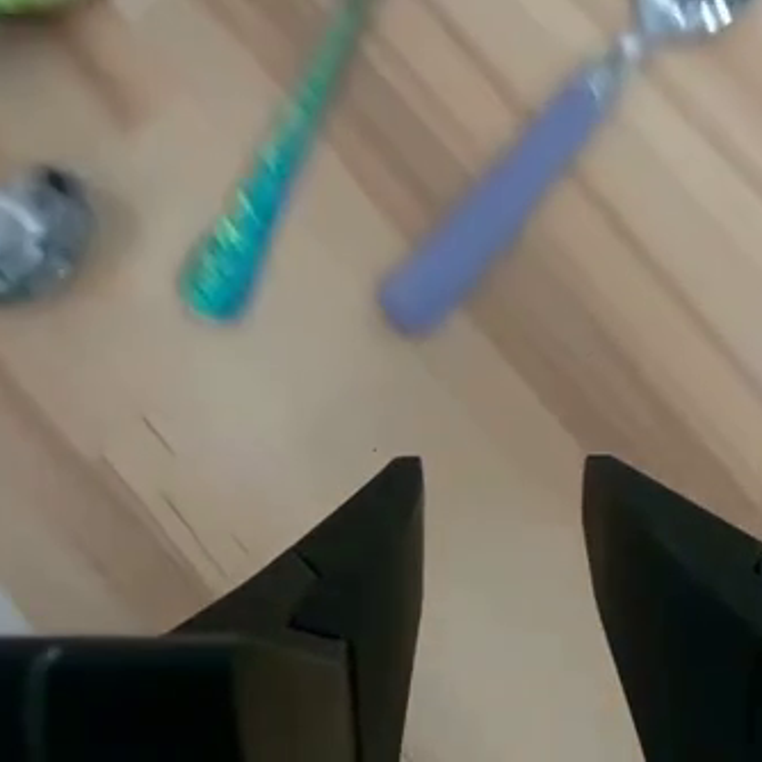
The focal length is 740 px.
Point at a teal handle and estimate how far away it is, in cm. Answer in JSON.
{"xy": [229, 258], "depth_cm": 21.2}
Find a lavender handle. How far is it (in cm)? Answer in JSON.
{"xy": [432, 281], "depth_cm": 20.9}
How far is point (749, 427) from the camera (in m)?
0.21
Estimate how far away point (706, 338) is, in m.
0.21
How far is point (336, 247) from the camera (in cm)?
21.5
